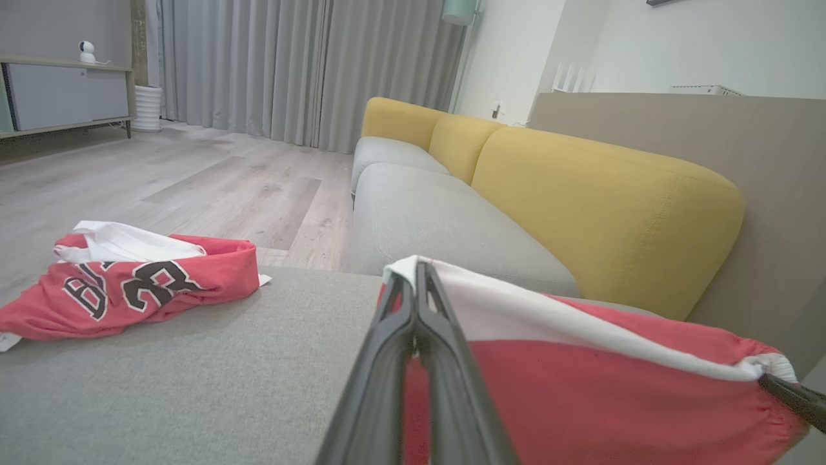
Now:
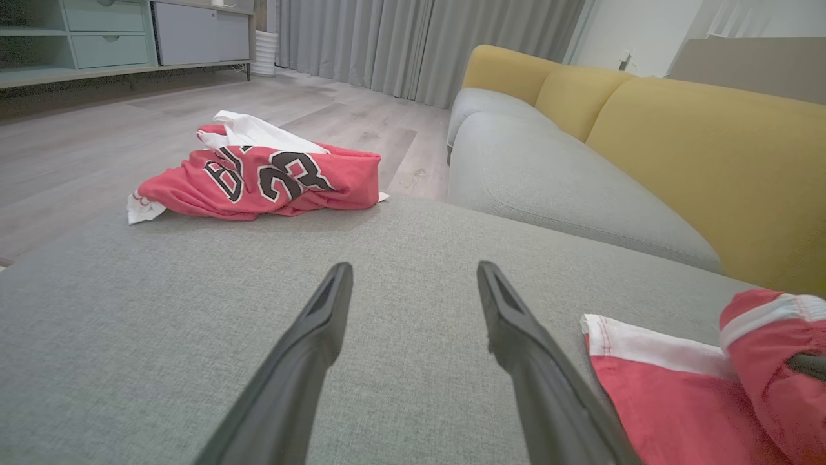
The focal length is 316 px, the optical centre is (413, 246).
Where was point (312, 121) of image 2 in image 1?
[204, 179]
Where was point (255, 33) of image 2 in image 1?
[135, 89]
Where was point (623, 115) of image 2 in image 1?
[495, 159]
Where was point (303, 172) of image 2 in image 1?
[170, 279]
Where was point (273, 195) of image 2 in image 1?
[141, 305]
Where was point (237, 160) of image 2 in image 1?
[98, 277]
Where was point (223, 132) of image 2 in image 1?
[84, 243]
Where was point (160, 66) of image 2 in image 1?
[16, 131]
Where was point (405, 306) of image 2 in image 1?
[277, 399]
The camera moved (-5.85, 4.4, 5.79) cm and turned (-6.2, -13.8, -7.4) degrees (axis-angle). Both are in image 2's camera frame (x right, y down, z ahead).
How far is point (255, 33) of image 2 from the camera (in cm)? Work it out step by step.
Same point in image 1: (135, 89)
Lens distortion: too large to triangulate
Depth by eye ≈ 248.9 cm
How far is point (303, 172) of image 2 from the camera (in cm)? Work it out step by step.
Same point in image 1: (170, 279)
Lens distortion: small
With the camera's turn undone = (170, 279) rotated by (6.2, 13.8, 7.4) degrees = (274, 220)
Disparity in y = 220 - 172 = 48 px
Pixels from centre = 220 - 246 = -26 px
Depth = (focal length × move down - pixels from centre × move ahead) / disparity = (316 × 4.4 - (-26) × 5.79) / 48 = (1390.4 - (-150.54)) / 48 = 1540.94 / 48 = 32.1 cm
